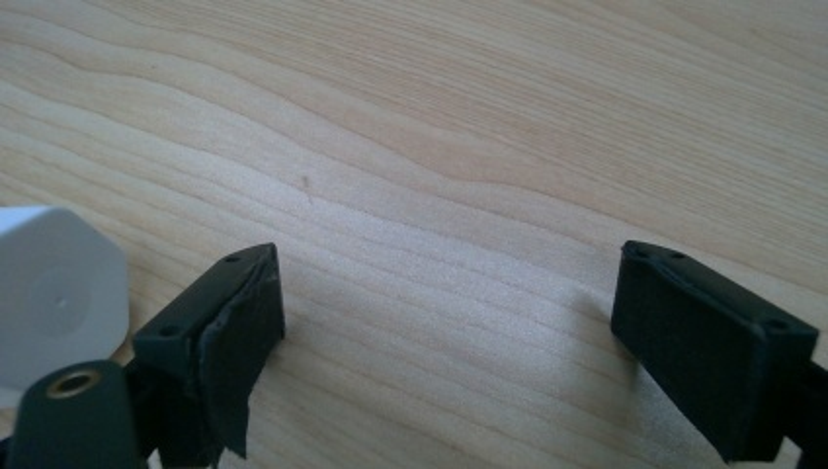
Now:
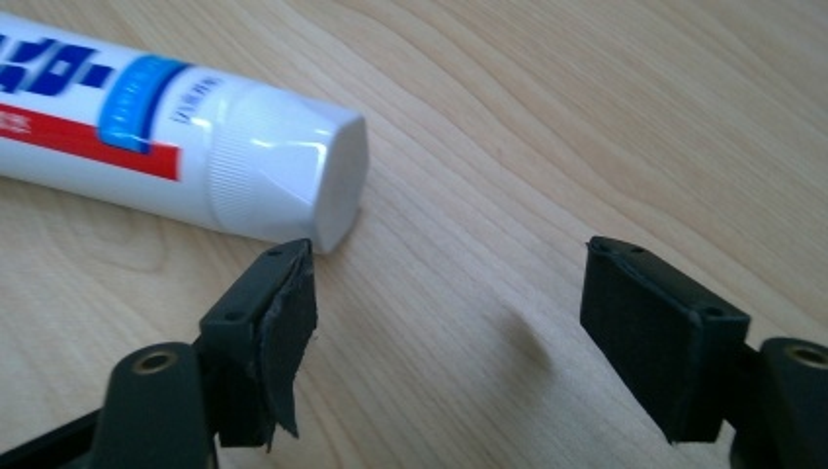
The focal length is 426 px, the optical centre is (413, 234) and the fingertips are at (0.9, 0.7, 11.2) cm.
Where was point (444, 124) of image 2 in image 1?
[235, 169]
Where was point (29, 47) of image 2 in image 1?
out of view
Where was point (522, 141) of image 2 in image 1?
[331, 159]
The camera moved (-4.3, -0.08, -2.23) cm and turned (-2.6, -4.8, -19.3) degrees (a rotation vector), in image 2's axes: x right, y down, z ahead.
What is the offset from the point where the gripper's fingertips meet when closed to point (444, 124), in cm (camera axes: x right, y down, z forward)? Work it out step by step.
Match in image 1: (235, 169)
Lens distortion: small
With the camera's turn undone = (235, 169) rotated by (2.6, 4.8, 19.3) degrees = (307, 103)
Disparity in x = 307 - 444 = -137 px
Pixels from centre = 307 - 413 = -106 px
Depth = (focal length * move right - pixels from centre * move ahead) / disparity = (426 * (-4.3) - (-106) * (-2.23)) / (-137) = (-1831.8 - 236.38) / (-137) = -2068.18 / (-137) = 15.1 cm
Right of the camera = (x - centre x) * depth / focal length = (444 - 413) * 15.1 / 426 = 1.1 cm
Down from the camera = (y - centre y) * depth / focal length = (124 - 234) * 15.1 / 426 = -3.9 cm
From the fingertips = (right, down, depth) - fingertips = (1.1, -3.9, 15.1) - (0.9, 0.7, 11.2) = (0.2, -4.6, 3.9) cm
Between the fingers? no
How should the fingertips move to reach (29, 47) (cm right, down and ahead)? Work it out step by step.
Match in image 1: out of view, so can't triangulate
Depth by eye: about 10.5 cm
Right of the camera = (x - centre x) * depth / focal length = (29 - 413) * 10.5 / 426 = -9.5 cm
Down from the camera = (y - centre y) * depth / focal length = (47 - 234) * 10.5 / 426 = -4.6 cm
From the fingertips = (right, down, depth) - fingertips = (-9.5, -4.6, 10.5) - (0.9, 0.7, 11.2) = (-10.4, -5.3, -0.7) cm
Between the fingers? no
